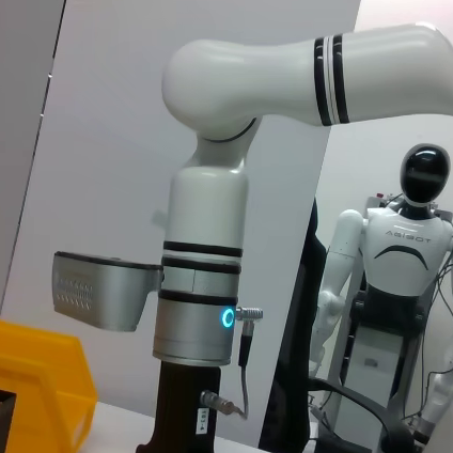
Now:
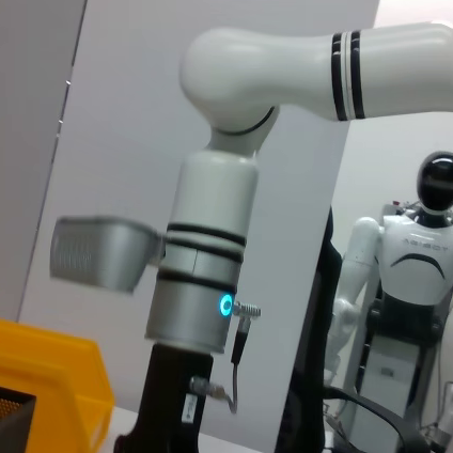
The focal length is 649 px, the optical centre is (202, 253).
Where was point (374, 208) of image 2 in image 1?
[358, 201]
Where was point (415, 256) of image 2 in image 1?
[398, 248]
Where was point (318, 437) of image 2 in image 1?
[304, 428]
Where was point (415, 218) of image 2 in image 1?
[398, 210]
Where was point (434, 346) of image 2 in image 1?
[417, 337]
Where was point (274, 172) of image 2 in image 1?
[256, 165]
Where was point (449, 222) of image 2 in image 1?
[432, 214]
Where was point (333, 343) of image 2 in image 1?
[318, 335]
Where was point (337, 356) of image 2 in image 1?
[321, 347]
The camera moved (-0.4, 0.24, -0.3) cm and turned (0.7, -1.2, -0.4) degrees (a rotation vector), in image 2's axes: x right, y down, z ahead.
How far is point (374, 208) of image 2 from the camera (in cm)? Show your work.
Same point in image 1: (358, 201)
Lens distortion: small
Without the rotation = (358, 201) rotated by (-0.7, 1.2, 0.4) degrees = (373, 210)
Disparity in y = 210 - 208 = 2 px, too small to triangulate
Depth by eye ≈ 264.9 cm
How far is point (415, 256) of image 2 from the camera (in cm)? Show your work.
Same point in image 1: (398, 248)
Lens distortion: small
Without the rotation = (398, 248) rotated by (-0.7, 1.2, 0.4) degrees = (413, 257)
Disparity in x = 413 - 415 = -2 px, too small to triangulate
Depth by eye ≈ 227.4 cm
